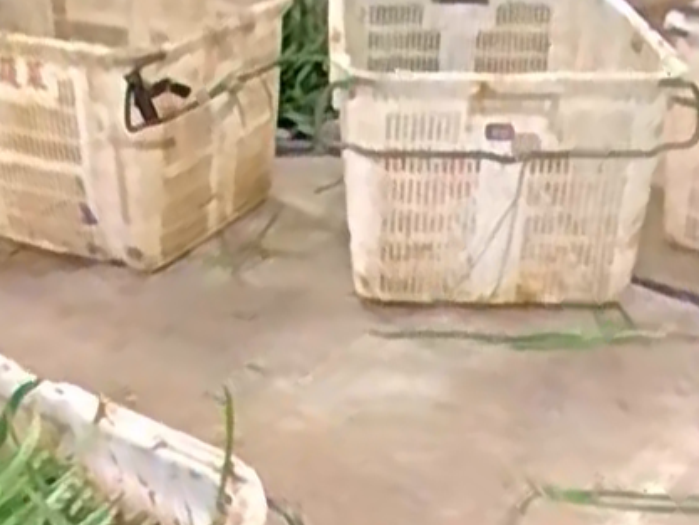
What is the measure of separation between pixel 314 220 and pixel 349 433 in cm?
61.3

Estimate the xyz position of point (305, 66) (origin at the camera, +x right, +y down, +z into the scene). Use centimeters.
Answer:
(-8.7, -38.8, 236.1)

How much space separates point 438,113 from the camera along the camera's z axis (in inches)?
59.85

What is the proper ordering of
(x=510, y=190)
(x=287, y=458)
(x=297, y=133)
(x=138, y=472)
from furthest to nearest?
(x=297, y=133)
(x=510, y=190)
(x=287, y=458)
(x=138, y=472)

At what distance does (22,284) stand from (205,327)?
0.955 feet

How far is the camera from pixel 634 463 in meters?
1.376

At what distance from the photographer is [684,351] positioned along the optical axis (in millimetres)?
1609

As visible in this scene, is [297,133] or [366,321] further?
[297,133]

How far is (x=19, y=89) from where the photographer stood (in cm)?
163.7

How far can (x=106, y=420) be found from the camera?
0.764 m

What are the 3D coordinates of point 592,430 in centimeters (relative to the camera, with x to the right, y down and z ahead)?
(29.5, 20.4, 147.5)

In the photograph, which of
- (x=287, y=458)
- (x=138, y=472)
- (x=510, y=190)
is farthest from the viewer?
(x=510, y=190)

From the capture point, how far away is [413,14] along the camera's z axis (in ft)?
6.942

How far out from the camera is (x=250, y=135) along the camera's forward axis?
6.070 feet

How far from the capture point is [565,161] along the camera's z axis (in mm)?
1601

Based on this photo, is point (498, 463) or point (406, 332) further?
point (406, 332)

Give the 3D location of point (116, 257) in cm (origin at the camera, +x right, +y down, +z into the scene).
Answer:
(-33.2, -0.7, 168.0)

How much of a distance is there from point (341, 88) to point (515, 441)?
49.6 centimetres

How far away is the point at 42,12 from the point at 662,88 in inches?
41.76

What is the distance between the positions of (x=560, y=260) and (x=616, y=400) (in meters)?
0.242

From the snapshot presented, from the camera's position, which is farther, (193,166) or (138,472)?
(193,166)

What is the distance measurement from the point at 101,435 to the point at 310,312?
0.946m

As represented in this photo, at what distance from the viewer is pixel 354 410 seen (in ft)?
4.843
